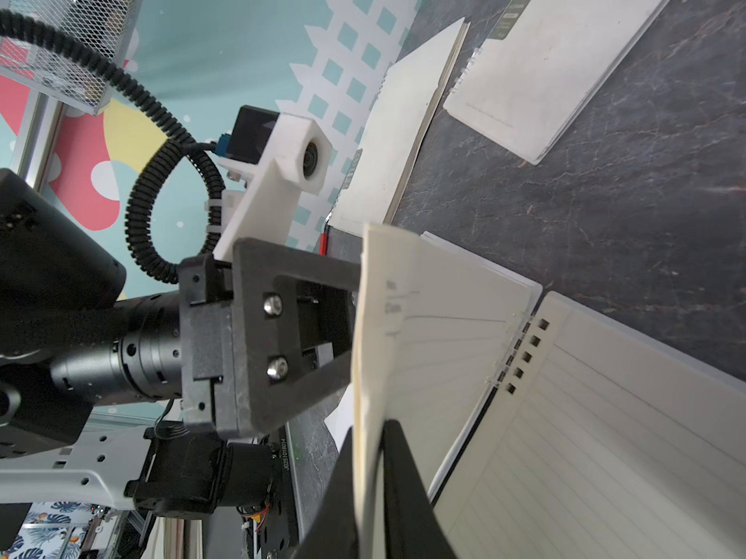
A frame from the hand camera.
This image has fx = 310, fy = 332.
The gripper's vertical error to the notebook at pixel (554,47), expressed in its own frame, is 12.4 centimeters up.
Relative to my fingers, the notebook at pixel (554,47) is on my right.
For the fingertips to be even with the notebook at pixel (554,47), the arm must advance 22.2 centimeters.
